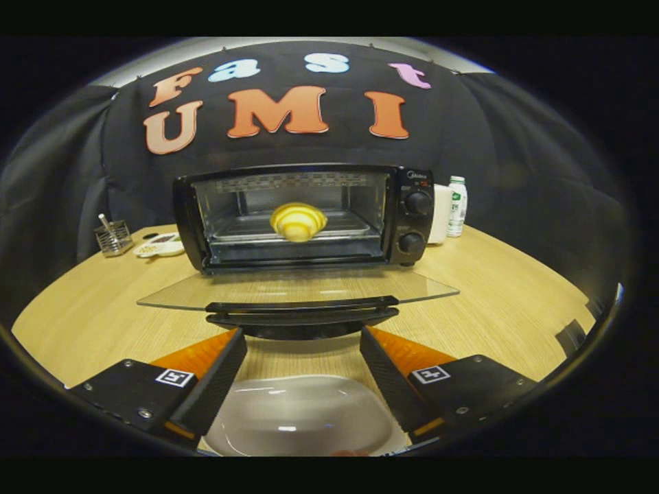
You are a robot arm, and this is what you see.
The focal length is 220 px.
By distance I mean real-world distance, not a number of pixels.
As the crow flies, the point at [152, 224] to the point at [350, 175] is 102 cm.
Looking at the point at [350, 175] and the point at [443, 196], what sits nearer the lens is the point at [350, 175].
The direct distance between the point at [112, 219] and the point at [393, 184] works out to 130 cm.
